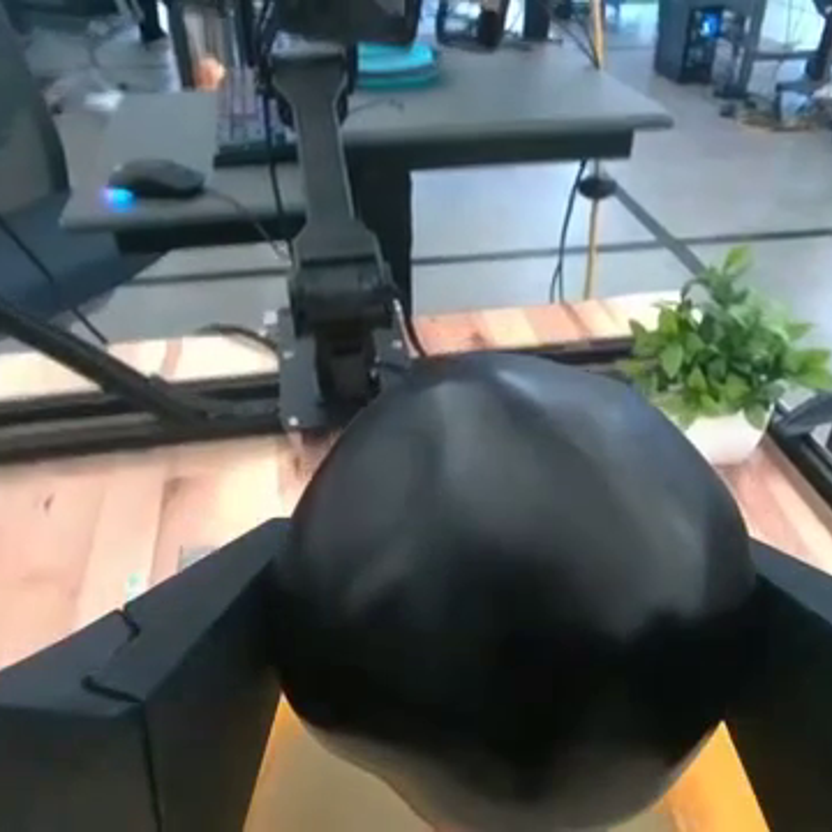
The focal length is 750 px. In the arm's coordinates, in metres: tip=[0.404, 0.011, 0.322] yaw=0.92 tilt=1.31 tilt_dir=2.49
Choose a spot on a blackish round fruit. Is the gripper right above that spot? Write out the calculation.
Blackish round fruit: at (511, 567)
Where the gripper would land: (508, 548)
Error right in the image ≈ -0.003 m
Error up in the image ≈ -0.026 m
Image right, in the arm's axes = (cos(yaw), sin(yaw)) = (cos(0.92), sin(0.92)) = (0.606, 0.796)
Image up, in the arm's axes = (-sin(yaw), cos(yaw)) = (-0.796, 0.606)
Move = error right * image right + error up * image up = -0.003 * (0.606, 0.796) + (-0.026) * (-0.796, 0.606) = (0.019, -0.018) m
New position = tip + move = (0.404, 0.011) + (0.019, -0.018) = (0.423, -0.007) m
Length of the move = sqrt(0.019^2 + (-0.018)^2) = 0.026 m
Lined up (within 0.02 m)? 0.026 >= 0.02, so no
